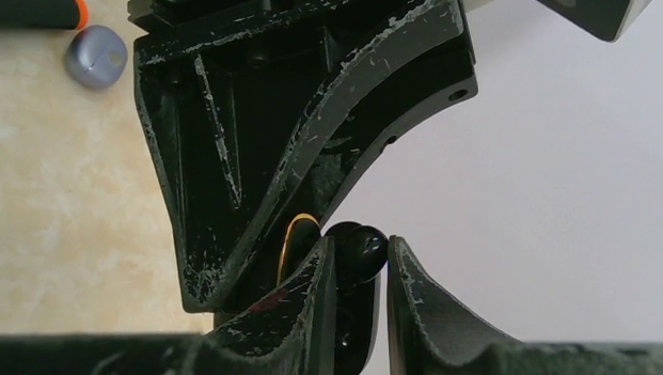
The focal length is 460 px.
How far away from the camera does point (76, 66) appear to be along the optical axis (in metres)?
0.435

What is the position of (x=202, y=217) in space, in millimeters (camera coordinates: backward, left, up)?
(-150, 40, -9)

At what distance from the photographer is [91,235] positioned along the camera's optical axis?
17.02 inches

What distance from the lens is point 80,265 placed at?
0.418 meters

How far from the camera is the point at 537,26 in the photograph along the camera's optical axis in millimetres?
635

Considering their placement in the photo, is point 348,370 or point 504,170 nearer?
point 348,370

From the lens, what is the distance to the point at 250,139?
0.479ft

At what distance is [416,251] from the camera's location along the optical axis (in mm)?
638

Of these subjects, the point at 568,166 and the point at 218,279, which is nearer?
the point at 218,279

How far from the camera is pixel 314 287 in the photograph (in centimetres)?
10.2

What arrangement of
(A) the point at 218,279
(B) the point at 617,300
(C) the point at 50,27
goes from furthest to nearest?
(B) the point at 617,300 → (C) the point at 50,27 → (A) the point at 218,279

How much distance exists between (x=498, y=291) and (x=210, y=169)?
512 mm

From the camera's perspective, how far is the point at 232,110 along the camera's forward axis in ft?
0.488

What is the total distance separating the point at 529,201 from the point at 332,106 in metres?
0.521

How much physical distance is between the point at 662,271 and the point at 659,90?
0.743 ft

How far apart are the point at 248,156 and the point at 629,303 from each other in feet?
1.753

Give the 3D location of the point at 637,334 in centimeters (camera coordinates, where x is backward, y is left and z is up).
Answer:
(-49.2, -34.9, -16.9)

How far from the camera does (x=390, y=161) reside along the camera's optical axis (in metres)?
0.691

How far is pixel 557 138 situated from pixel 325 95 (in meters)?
0.548

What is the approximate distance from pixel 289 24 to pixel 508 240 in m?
0.527

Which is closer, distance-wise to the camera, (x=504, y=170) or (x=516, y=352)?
(x=516, y=352)

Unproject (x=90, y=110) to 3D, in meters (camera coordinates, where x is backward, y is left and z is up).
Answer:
(-0.456, 0.226, 0.073)

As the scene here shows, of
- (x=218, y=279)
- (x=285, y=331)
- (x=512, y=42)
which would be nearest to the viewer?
(x=285, y=331)
